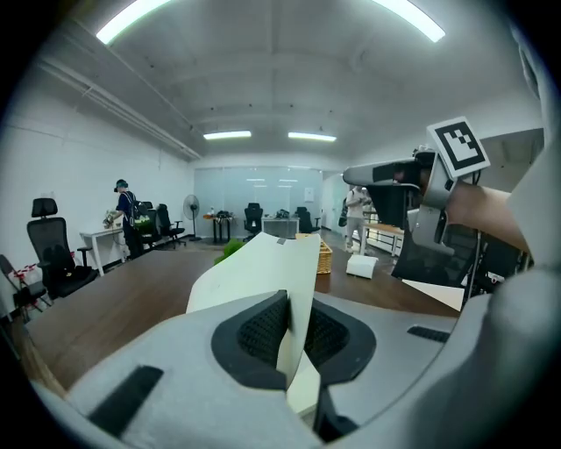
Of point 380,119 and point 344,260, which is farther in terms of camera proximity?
point 380,119

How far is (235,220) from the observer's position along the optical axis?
13.635ft

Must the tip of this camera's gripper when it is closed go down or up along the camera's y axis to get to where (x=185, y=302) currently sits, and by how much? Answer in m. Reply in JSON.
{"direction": "down", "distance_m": 0.165}

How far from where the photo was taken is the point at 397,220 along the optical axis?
173 millimetres

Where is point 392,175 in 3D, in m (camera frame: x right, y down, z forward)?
(0.139, -0.065, 0.141)

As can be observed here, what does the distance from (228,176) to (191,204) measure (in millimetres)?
1501

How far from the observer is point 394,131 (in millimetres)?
2282

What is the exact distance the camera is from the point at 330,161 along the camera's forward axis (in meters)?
4.333

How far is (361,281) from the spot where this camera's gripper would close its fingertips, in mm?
454

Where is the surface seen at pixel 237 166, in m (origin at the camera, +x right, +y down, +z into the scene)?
(-1.577, -1.944, 4.013)

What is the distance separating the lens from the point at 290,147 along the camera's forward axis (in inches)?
162.47

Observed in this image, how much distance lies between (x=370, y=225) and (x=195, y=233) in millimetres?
4942

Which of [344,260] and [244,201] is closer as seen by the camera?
[344,260]

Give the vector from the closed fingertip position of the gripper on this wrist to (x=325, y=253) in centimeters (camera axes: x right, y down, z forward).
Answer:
(14.3, 5.3, 38.1)

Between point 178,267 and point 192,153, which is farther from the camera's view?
point 192,153

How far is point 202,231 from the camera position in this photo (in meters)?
4.050

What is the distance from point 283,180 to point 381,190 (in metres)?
4.294

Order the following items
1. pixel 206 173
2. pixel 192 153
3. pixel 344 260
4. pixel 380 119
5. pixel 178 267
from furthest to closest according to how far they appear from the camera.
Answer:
pixel 206 173 → pixel 192 153 → pixel 380 119 → pixel 344 260 → pixel 178 267

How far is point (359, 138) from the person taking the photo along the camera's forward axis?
3727mm

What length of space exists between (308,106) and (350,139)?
2.228 m

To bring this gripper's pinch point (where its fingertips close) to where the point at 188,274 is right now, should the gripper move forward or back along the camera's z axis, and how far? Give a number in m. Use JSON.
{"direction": "forward", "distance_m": 0.336}

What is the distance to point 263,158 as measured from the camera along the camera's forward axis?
4.074 m

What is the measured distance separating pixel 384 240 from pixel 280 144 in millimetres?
4371

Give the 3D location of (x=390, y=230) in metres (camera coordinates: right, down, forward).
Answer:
(1.540, 0.073, 1.669)

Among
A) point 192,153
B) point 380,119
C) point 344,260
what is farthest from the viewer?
point 192,153

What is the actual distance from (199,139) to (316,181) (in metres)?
4.332

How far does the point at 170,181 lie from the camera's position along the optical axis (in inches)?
119.14
